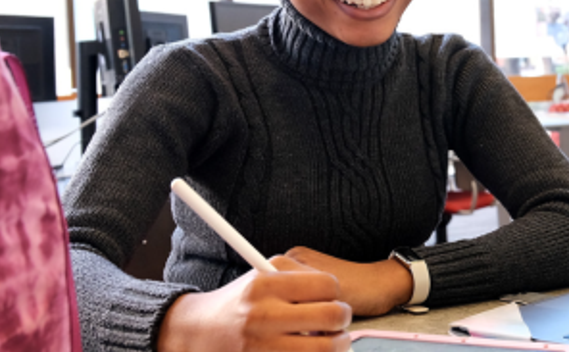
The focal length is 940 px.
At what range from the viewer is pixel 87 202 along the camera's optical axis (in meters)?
1.04

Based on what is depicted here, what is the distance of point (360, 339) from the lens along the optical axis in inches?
30.9

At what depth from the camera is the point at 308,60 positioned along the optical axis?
1235 millimetres

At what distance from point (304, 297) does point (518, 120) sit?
2.45 ft

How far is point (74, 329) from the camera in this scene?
565 millimetres

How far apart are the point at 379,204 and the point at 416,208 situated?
0.07m

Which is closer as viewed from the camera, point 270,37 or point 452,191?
point 270,37

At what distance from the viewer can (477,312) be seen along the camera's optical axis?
0.96 m

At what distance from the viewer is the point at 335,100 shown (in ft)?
4.14

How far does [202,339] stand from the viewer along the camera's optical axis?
707 millimetres

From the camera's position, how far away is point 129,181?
108 centimetres

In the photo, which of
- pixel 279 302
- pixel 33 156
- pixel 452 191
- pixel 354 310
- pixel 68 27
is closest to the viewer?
pixel 33 156

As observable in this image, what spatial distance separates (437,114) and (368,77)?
0.42 feet

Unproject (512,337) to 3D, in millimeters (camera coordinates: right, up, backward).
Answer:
(196, -139, -804)

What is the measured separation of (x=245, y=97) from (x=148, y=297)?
460 mm

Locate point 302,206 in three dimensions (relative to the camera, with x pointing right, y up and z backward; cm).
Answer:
(2, -4, -122)

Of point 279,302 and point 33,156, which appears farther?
point 279,302

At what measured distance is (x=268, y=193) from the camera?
122cm

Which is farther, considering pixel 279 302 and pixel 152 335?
pixel 152 335

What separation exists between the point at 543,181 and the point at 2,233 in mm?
877

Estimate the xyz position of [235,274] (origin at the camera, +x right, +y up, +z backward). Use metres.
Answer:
(-0.06, -0.12, -1.20)

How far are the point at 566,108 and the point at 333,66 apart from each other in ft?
14.4

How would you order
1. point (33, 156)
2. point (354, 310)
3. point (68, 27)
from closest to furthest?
point (33, 156) → point (354, 310) → point (68, 27)
